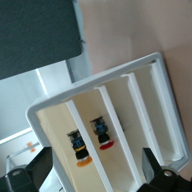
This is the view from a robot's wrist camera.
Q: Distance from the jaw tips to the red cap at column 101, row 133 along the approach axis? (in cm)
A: 21.5 centimeters.
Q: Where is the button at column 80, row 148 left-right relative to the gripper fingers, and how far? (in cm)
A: Left: 4.7 centimeters.
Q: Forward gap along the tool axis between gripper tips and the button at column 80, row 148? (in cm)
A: 16.3 centimeters.
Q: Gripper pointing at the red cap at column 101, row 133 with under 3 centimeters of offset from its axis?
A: No.
